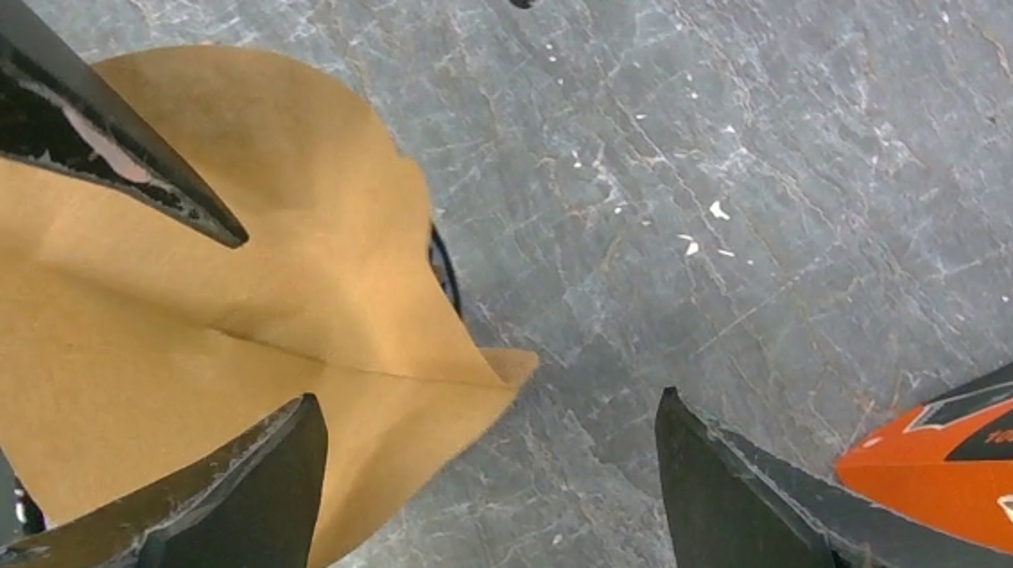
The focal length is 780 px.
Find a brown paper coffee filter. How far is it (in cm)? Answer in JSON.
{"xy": [140, 335], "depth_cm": 17.7}
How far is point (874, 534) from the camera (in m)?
0.08
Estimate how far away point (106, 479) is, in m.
0.15
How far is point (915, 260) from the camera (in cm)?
39.8
